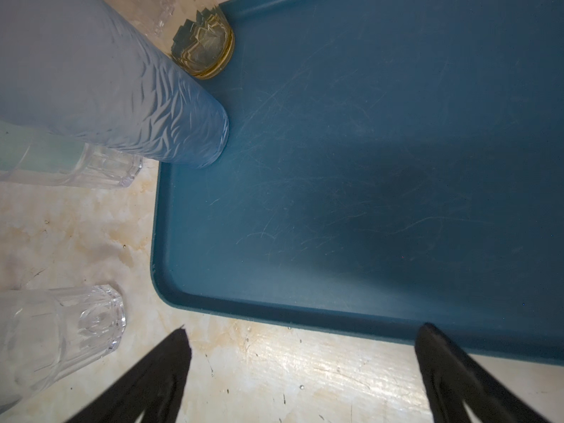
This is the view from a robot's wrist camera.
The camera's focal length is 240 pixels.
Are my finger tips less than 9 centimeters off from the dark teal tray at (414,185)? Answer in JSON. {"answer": false}
